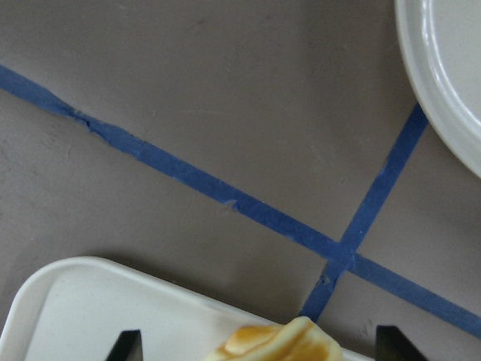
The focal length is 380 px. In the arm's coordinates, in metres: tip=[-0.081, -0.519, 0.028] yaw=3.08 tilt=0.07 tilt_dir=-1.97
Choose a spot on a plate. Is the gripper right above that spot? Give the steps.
Plate: pixel (72, 309)
Spot straight below the gripper: (256, 335)
Gap right in the picture ≈ -0.088 m
Gap up in the picture ≈ 0.003 m
Picture right, in the arm's axes = (cos(yaw), sin(yaw)) = (cos(3.08), sin(3.08)) = (-0.998, 0.062)
Picture up, in the arm's axes = (-sin(yaw), cos(yaw)) = (-0.062, -0.998)
Move = gap right × picture right + gap up × picture up = -0.088 × (-0.998, 0.062) + 0.003 × (-0.062, -0.998) = (0.088, -0.008) m
Target = tip + move = (-0.081, -0.519) + (0.088, -0.008) = (0.007, -0.527) m
Distance to move = √(0.088² + (-0.008)²) = 0.088 m
Lined up (within 0.02 m)? 0.088 ≥ 0.02, so no
